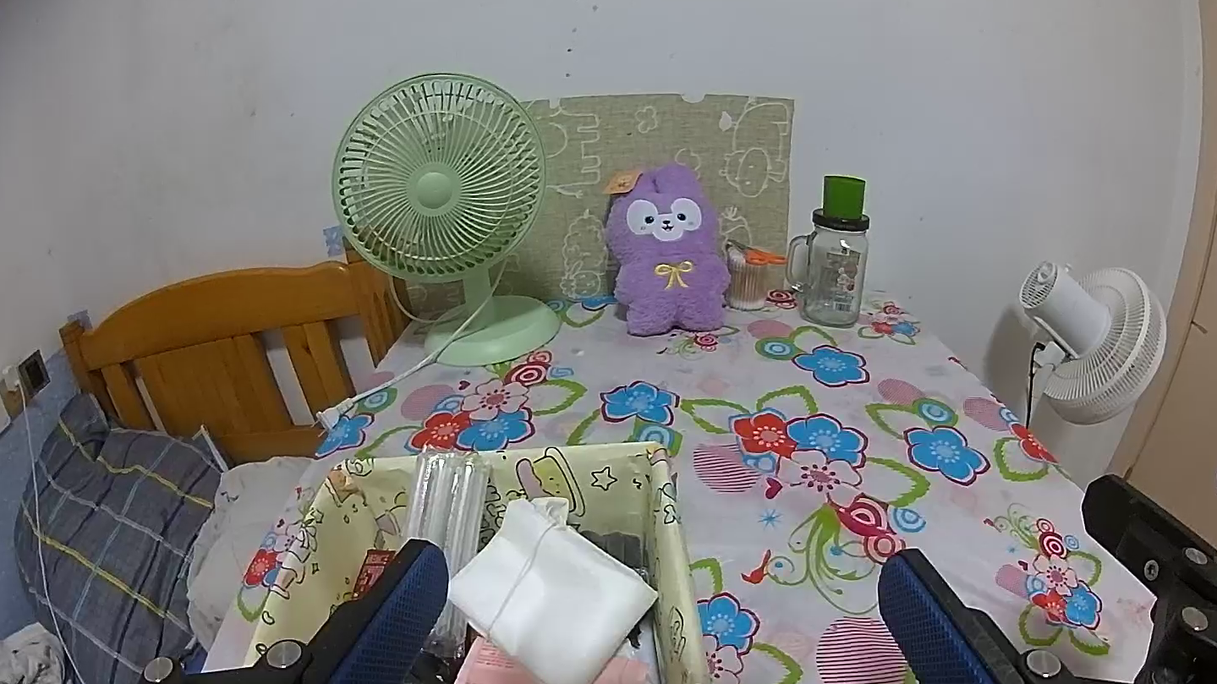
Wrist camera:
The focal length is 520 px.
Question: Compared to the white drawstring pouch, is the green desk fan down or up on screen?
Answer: up

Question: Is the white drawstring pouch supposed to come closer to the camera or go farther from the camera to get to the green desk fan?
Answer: farther

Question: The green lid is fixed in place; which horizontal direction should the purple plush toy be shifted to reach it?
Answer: right

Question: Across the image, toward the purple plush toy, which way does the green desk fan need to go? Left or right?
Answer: right

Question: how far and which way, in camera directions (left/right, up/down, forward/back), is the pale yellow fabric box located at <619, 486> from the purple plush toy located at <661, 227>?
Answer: 2.5 centimeters left, 25.4 centimeters down, 31.5 centimeters back

